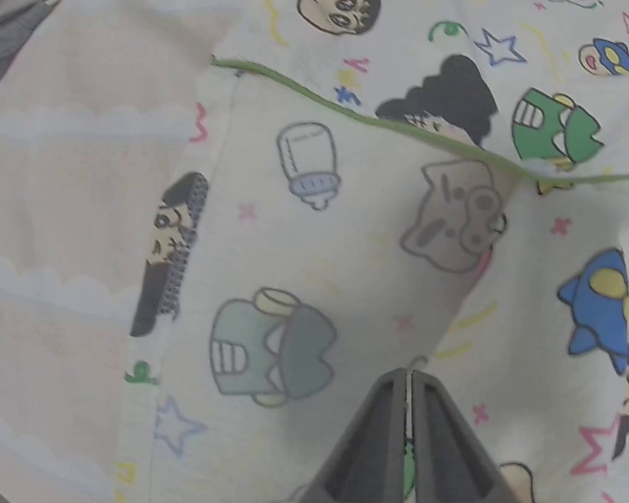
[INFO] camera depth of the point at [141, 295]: 12.3 centimeters
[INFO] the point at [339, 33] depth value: 12.5 centimeters
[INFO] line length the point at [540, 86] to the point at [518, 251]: 8.5 centimeters
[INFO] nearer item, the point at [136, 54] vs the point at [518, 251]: the point at [518, 251]
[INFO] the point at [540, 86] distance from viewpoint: 11.4 centimeters
